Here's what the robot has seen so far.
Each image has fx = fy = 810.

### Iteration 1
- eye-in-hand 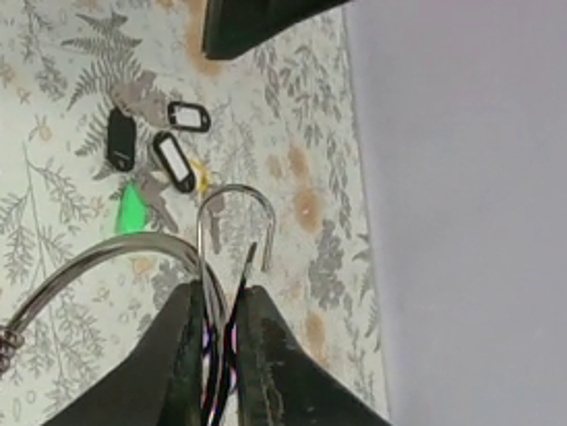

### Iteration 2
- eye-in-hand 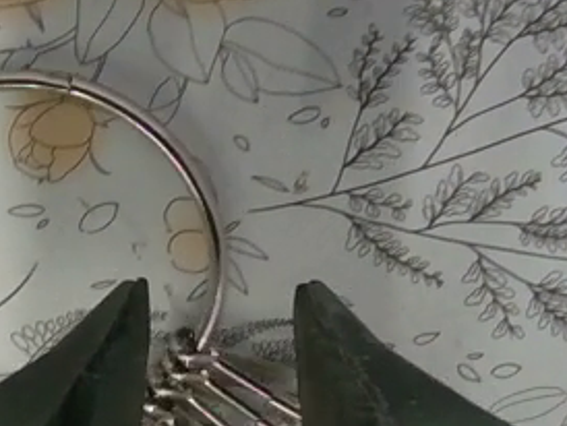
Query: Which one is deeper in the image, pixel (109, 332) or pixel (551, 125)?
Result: Pixel (551, 125).
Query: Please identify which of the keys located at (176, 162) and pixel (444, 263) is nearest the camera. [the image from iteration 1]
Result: The keys located at (176, 162).
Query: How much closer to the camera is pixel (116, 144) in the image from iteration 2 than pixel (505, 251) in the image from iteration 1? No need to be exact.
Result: 0.59 m.
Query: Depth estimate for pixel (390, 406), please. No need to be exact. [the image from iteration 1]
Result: 0.79 m.
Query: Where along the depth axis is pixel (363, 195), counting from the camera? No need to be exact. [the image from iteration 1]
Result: 0.81 m.
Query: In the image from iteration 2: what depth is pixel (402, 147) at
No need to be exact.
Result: 0.17 m.
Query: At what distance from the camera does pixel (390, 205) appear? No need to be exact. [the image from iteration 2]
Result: 0.18 m.
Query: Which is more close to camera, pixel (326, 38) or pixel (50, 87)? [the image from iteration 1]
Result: Pixel (50, 87).
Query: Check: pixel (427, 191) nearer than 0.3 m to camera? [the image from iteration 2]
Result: Yes.
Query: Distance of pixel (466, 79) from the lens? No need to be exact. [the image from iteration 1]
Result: 0.79 m.
